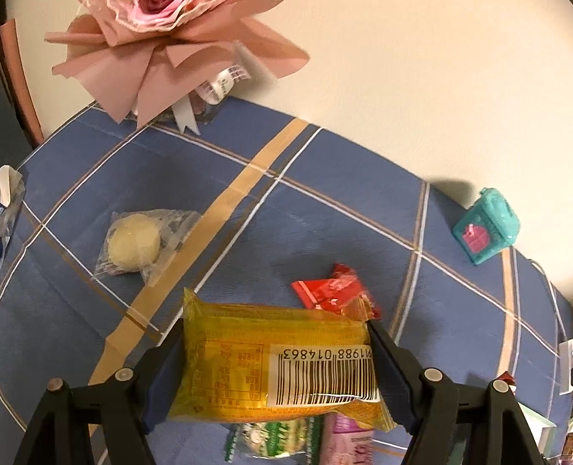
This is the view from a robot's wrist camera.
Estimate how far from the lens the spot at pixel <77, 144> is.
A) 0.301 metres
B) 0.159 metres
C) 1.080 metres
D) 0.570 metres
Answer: A) 0.301 metres
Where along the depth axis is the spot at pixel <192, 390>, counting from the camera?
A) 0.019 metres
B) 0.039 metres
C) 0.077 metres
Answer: C) 0.077 metres
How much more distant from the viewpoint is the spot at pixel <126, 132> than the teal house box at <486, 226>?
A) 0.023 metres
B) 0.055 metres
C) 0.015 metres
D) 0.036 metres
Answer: B) 0.055 metres
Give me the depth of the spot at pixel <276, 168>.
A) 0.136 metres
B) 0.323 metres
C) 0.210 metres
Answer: B) 0.323 metres
